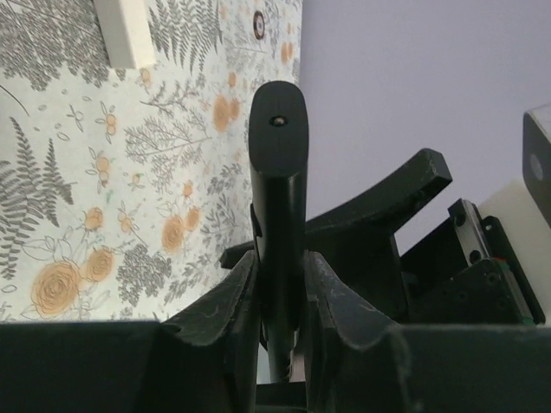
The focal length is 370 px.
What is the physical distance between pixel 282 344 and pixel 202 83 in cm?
36.7

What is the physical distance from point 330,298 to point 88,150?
0.847 ft

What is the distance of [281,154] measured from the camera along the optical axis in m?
0.08

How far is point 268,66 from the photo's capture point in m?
0.62

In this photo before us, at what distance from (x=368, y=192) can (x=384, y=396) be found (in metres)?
0.16

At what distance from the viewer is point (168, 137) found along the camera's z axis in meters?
0.38

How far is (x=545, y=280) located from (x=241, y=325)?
5.23 inches

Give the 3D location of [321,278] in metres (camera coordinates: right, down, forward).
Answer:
(0.013, 0.021, 0.106)

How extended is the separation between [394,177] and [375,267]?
0.05m

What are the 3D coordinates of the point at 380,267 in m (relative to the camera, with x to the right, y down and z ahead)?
(0.056, 0.032, 0.195)

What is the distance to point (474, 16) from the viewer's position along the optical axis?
2.280 feet

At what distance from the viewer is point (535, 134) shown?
0.416ft

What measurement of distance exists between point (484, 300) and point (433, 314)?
0.02 metres

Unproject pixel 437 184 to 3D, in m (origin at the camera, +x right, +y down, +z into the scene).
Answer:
(0.073, -0.010, 0.165)

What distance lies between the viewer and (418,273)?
0.19 m

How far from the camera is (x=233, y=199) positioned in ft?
1.80

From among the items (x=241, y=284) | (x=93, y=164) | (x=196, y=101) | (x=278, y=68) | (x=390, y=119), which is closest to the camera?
(x=241, y=284)

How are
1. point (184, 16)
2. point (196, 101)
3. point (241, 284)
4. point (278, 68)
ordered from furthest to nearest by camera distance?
1. point (278, 68)
2. point (196, 101)
3. point (184, 16)
4. point (241, 284)

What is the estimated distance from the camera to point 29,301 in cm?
25.2

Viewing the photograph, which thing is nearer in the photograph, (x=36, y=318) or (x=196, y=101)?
(x=36, y=318)

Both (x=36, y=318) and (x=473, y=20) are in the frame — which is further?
(x=473, y=20)

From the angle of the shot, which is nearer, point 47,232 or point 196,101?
point 47,232

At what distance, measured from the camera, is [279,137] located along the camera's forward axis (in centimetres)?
8.5
